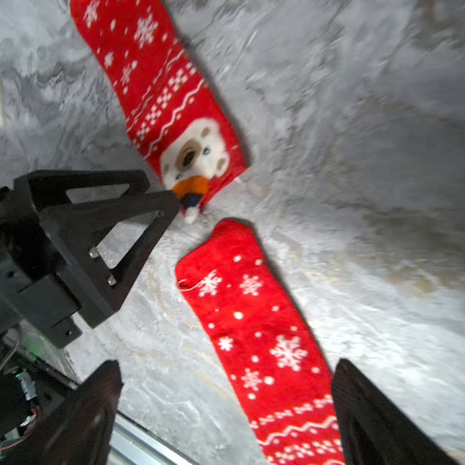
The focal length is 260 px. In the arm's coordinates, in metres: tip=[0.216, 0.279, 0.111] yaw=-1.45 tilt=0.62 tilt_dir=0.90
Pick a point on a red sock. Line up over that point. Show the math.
Red sock: pixel (269, 354)
Where the gripper would land: (296, 299)
Offset right in the picture: about -0.018 m
Offset up in the picture: about -0.039 m
Picture right, in the arm's axes = (cos(yaw), sin(yaw)) = (cos(-1.45), sin(-1.45)) = (0.121, -0.993)
Picture up, in the arm's axes = (-sin(yaw), cos(yaw)) = (0.993, 0.121)
Move = offset right * picture right + offset up * picture up = -0.018 * (0.121, -0.993) + (-0.039) * (0.993, 0.121) = (-0.041, 0.013) m
Goal = tip + move = (0.216, 0.279) + (-0.041, 0.013) = (0.175, 0.292) m
Distance to move = sqrt((-0.041)^2 + 0.013^2) = 0.043 m
Lined up already (within 0.02 m)? 0.043 >= 0.02, so no
